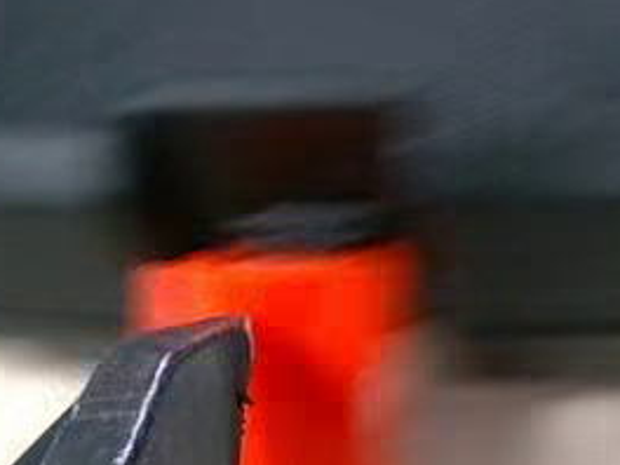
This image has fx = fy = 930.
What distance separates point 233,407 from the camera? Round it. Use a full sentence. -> From the viewpoint of this photo, point 233,407 is 10 centimetres away.
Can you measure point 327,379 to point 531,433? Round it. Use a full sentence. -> Point 327,379 and point 531,433 sit about 3 centimetres from each other.
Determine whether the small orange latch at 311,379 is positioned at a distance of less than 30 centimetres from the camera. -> yes
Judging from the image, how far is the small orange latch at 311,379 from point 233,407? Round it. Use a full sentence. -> The actual distance between the small orange latch at 311,379 and point 233,407 is close to 2 centimetres.
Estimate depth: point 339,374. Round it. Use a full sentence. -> Point 339,374 has a depth from the camera of 11 centimetres.
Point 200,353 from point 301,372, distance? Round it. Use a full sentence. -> Measured point to point, point 200,353 and point 301,372 are 3 centimetres apart.
